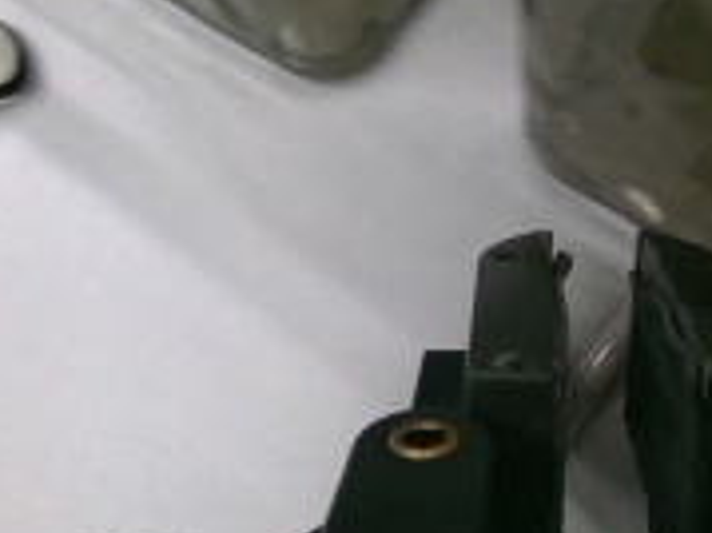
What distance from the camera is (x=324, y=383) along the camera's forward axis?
11.5 centimetres

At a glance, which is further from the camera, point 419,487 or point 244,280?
point 244,280

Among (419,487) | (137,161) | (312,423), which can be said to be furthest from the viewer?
(137,161)

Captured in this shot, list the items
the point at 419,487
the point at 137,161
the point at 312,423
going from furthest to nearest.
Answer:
the point at 137,161 > the point at 312,423 > the point at 419,487

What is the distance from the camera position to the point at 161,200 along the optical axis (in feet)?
0.426

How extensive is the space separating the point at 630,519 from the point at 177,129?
0.278ft

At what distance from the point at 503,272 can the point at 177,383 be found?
0.176 feet

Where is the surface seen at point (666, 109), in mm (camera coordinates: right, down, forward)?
(33, -17, 87)

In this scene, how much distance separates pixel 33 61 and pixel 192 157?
1.30 inches

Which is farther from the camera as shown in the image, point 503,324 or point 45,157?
point 45,157

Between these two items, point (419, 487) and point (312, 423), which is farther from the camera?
point (312, 423)

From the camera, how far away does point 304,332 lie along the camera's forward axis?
0.387 feet

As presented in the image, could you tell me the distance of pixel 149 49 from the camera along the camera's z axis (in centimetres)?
14.1

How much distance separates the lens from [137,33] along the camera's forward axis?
0.142 metres

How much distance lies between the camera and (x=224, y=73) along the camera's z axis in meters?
0.136

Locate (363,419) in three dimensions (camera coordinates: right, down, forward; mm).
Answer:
(1, 19, 112)

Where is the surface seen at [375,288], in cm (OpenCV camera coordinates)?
(0.3, 0.3, 11.8)

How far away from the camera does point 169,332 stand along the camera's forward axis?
12.2 cm

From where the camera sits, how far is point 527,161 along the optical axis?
12.1cm

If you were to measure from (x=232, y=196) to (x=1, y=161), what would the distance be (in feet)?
0.119

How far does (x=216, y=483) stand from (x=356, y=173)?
0.045 meters

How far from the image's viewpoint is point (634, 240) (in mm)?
113

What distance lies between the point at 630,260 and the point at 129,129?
7.6cm
